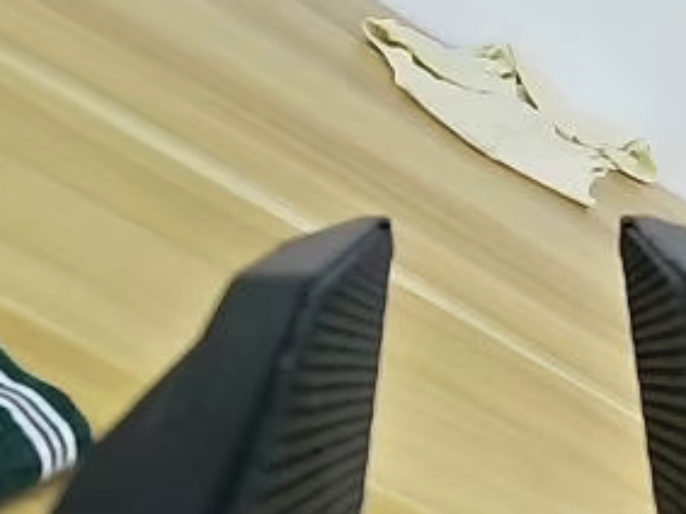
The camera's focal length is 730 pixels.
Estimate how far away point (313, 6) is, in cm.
54.5
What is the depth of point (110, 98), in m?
0.297
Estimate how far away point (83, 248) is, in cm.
22.2
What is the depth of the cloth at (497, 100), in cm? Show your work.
Real size: about 21.7 cm
Edges: (383, 20), (601, 174)
Size in the image = sqrt((601 - 383)^2 + (174 - 20)^2) = 267 px
Depth = focal length * real size / size in the image = 730 * 21.7 / 267 = 59.3 cm
